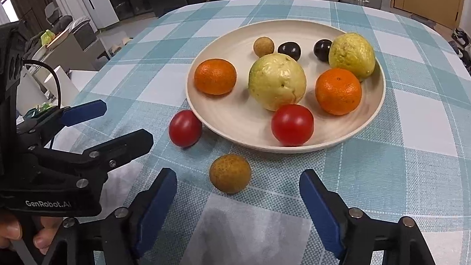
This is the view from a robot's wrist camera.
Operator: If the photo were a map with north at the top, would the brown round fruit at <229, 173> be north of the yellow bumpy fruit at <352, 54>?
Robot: No
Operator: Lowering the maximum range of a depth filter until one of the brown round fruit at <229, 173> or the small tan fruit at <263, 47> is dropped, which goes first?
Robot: The small tan fruit
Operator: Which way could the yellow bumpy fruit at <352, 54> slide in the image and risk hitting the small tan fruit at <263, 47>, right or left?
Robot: Left
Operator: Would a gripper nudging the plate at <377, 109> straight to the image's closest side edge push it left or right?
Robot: Right
